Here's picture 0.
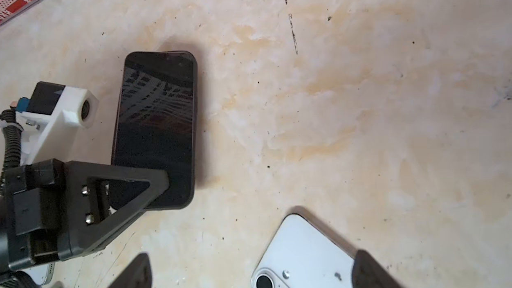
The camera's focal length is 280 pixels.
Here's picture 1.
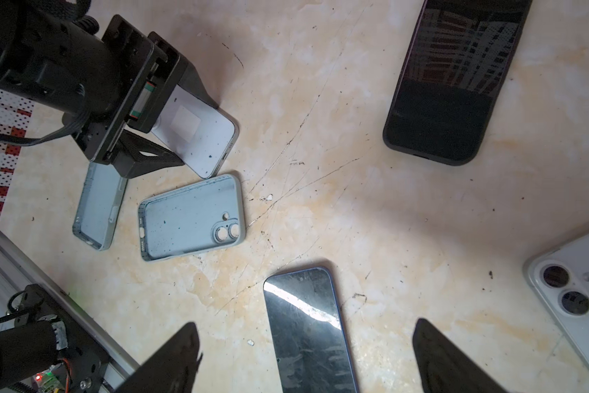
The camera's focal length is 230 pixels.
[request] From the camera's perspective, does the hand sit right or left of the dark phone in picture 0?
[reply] right
